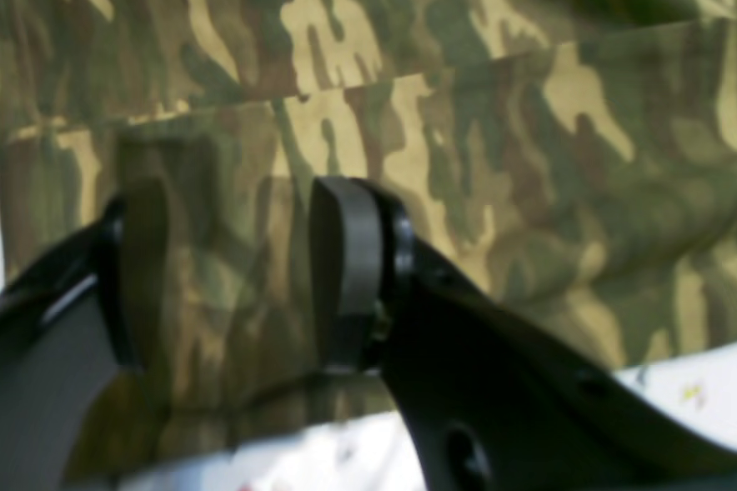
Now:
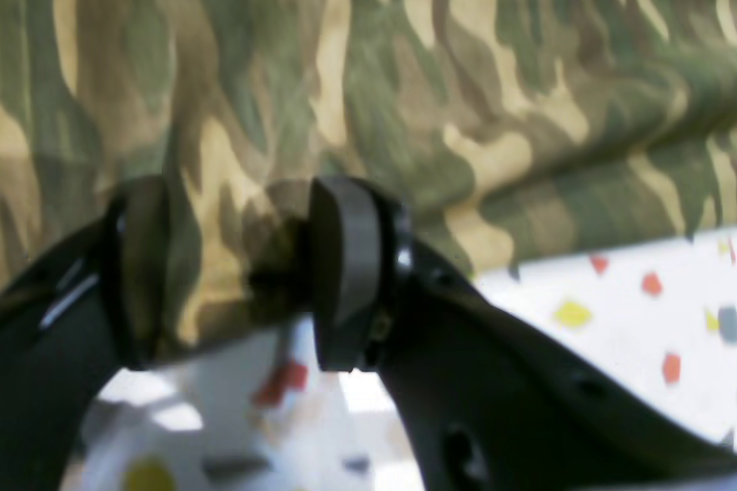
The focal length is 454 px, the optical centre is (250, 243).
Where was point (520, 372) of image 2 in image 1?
on the gripper
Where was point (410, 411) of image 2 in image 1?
on the gripper
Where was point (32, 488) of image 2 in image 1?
on the gripper
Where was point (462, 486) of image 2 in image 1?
on the gripper
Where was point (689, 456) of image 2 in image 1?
on the gripper
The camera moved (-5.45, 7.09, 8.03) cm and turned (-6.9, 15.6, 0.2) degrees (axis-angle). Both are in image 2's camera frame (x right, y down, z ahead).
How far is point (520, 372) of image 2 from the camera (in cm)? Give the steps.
In image 1: it moves with the camera, so can't triangulate
Estimated depth ≈ 6.0 cm
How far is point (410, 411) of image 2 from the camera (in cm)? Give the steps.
In image 1: it moves with the camera, so can't triangulate
Estimated depth ≈ 8.5 cm
